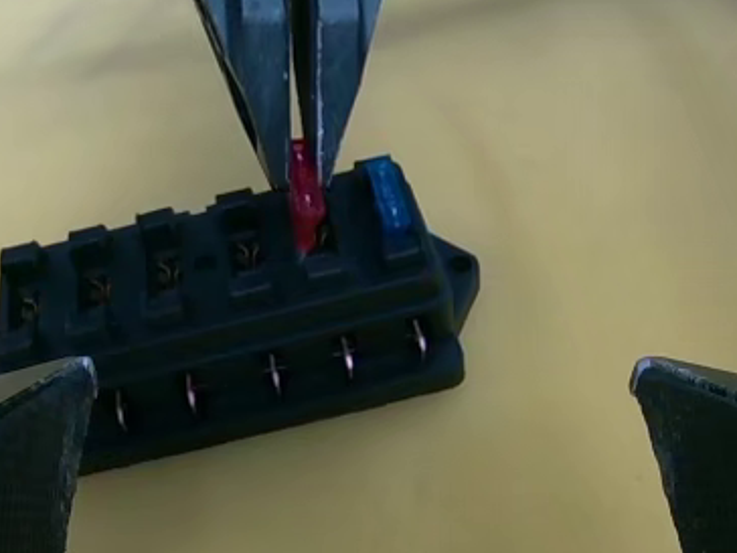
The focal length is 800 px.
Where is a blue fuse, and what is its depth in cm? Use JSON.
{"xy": [393, 197], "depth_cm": 14.9}
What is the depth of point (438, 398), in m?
0.162
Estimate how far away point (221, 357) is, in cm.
14.8
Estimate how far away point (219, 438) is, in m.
0.158
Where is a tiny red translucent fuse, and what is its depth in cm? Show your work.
Position in the image: (306, 217)
Edge pixels: (307, 140), (307, 252)
Span in pixels = 252 - 140 = 112 px
True span ≈ 2.1 cm
Distance = focal length · true span / span in pixels = 800 · 2.1 / 112 = 15.0 cm
